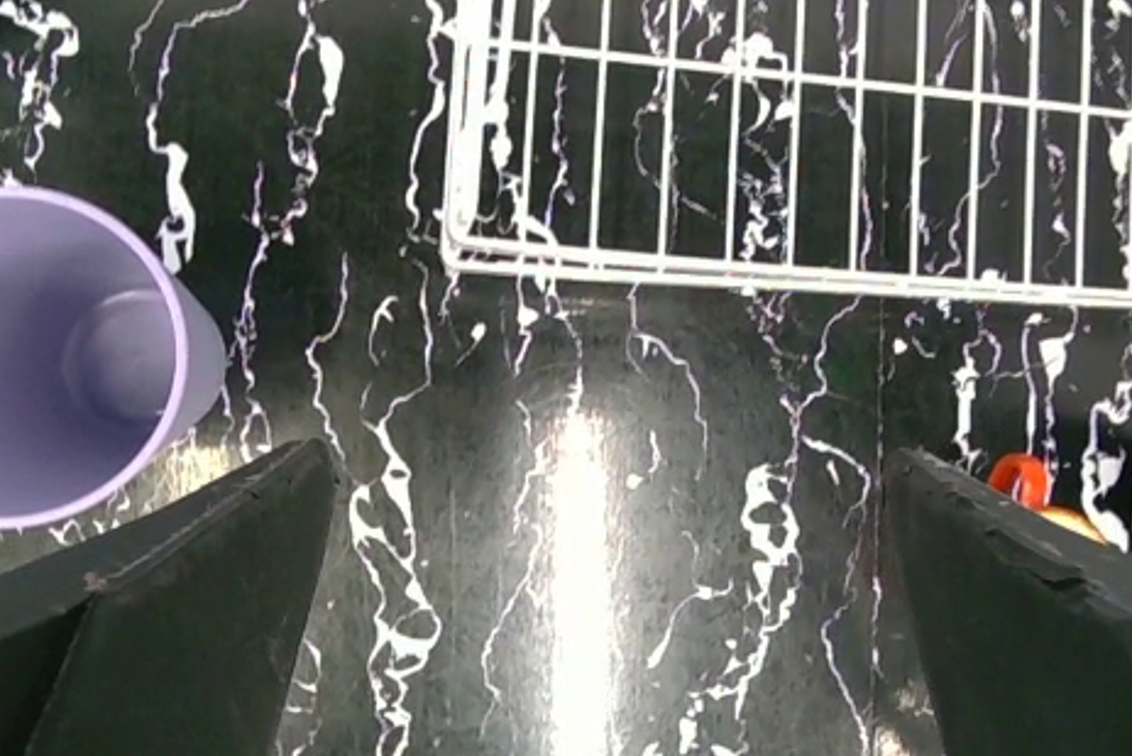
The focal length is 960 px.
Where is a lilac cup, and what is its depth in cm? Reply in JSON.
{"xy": [25, 353], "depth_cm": 33.1}
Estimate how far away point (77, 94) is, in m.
0.36
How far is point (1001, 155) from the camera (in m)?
0.45
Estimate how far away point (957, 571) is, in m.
0.12
